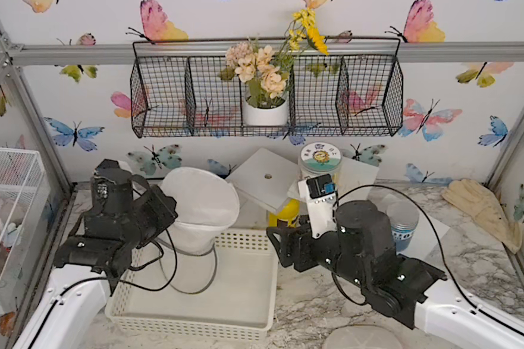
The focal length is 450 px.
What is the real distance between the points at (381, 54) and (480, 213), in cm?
51.0
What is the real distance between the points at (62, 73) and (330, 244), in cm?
75.1
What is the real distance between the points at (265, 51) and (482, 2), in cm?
46.1
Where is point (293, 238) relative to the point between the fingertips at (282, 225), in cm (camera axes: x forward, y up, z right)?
-8.9, -2.1, 1.3
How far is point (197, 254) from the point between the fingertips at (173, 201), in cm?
11.2
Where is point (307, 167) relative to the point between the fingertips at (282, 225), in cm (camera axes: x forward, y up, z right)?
5.6, 10.9, 5.0
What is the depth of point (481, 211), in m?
1.171
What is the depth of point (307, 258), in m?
0.699
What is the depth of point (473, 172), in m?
1.238
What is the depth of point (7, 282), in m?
0.704
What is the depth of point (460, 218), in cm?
116.7
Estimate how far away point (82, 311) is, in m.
0.518
